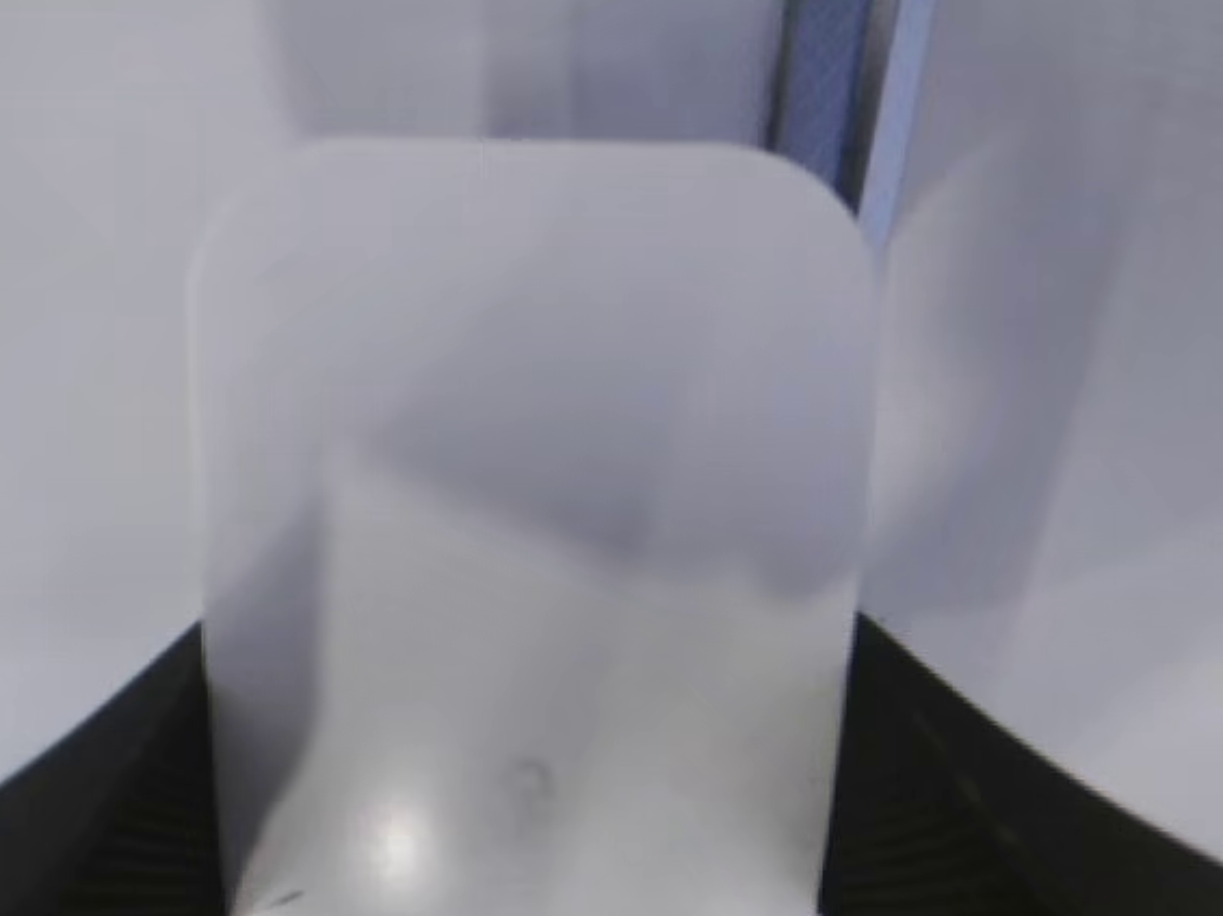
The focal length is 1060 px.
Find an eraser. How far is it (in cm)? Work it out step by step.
Position in the image: (531, 579)
Edges: (208, 573), (858, 573)
Apparent size = 858 - 208 = 650 px
Actual size ≈ 6.0 cm
Depth = focal length × actual size / apparent size = 1060 × 6.0 / 650 = 9.8 cm
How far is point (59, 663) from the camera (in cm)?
19.6
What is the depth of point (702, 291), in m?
0.09
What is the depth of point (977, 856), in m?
0.08
